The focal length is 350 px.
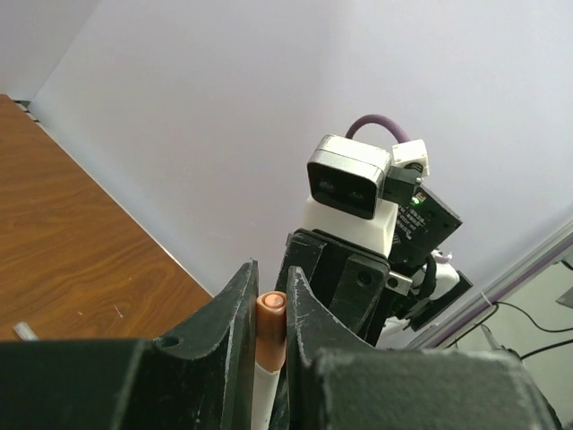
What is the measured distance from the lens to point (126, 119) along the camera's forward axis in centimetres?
78.8

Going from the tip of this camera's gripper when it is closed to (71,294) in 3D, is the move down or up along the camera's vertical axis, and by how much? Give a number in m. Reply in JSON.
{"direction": "down", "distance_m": 0.087}

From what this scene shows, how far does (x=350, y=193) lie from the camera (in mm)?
195

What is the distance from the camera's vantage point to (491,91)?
2.165 ft

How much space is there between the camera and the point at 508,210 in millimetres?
700

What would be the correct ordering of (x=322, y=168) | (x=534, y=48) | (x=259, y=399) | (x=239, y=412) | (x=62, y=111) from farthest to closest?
(x=62, y=111) > (x=534, y=48) > (x=322, y=168) > (x=259, y=399) > (x=239, y=412)

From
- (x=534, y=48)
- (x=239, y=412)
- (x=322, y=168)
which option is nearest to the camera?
(x=239, y=412)

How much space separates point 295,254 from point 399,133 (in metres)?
0.10

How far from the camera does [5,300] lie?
0.43m

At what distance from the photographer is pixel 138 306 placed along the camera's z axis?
1.920ft

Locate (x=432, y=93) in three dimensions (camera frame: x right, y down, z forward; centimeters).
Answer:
(27.5, -24.3, 67.9)

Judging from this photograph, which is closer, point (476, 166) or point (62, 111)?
point (476, 166)

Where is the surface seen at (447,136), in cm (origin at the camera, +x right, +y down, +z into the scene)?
(30.8, -16.1, 69.0)

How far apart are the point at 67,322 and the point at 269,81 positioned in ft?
1.84

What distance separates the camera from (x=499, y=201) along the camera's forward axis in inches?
27.51

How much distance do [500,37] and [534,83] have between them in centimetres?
10.8

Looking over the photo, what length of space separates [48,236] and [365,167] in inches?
22.17

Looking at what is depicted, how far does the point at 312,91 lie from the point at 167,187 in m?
0.39

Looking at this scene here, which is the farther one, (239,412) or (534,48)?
(534,48)

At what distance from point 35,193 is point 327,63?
0.59 metres

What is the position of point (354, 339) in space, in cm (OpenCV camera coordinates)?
(1.4, 2.7, 7.7)

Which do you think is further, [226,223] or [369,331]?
[226,223]

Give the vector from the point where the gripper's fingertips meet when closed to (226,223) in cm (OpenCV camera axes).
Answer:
(-14.1, -1.2, 65.2)

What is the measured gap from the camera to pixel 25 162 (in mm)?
632

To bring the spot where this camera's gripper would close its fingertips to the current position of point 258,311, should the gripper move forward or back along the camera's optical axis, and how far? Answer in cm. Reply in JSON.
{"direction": "back", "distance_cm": 2.4}

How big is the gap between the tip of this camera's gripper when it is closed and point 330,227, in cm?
7.5

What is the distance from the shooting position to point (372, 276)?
0.613 ft
